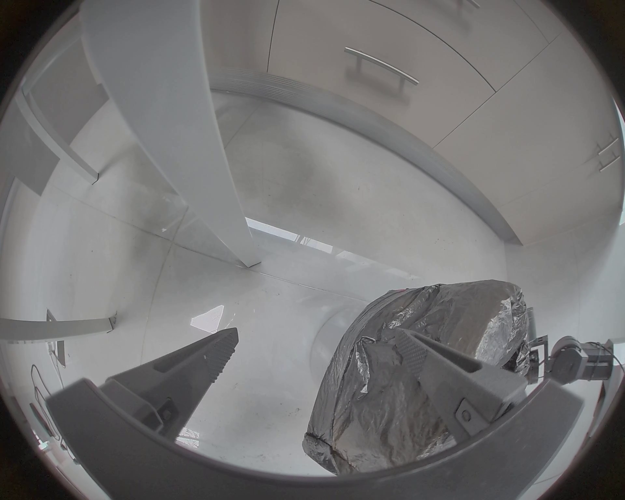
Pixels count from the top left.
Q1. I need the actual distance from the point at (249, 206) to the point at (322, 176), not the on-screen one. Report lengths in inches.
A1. 6.8

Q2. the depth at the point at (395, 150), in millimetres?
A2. 450

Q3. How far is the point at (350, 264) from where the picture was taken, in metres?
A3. 0.325

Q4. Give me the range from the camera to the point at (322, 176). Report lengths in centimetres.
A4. 36.1

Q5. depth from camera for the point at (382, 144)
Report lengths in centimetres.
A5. 44.8

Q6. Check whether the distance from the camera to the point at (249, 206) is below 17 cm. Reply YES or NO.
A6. NO

